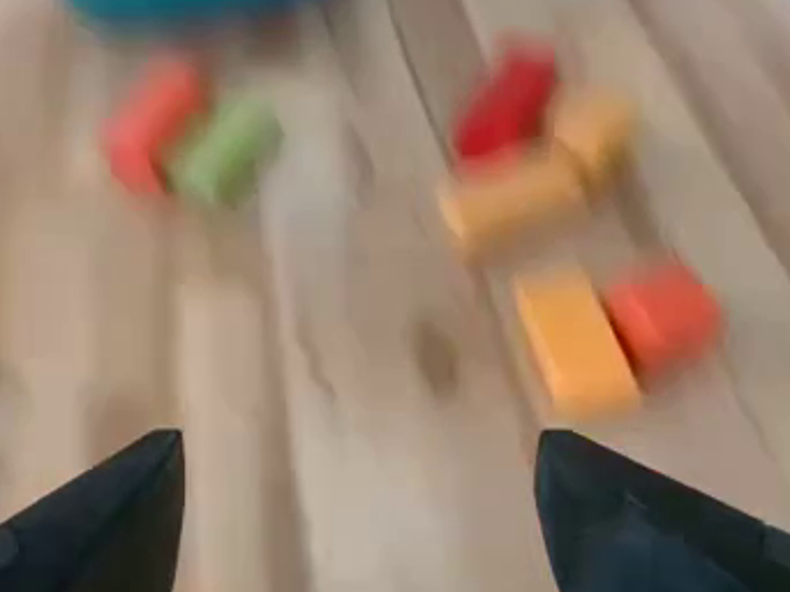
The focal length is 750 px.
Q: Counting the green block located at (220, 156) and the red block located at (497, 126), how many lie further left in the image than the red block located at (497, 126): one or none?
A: One.
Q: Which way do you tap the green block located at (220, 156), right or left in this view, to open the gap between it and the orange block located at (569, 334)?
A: Left.
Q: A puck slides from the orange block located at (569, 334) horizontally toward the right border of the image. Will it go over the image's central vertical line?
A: No.
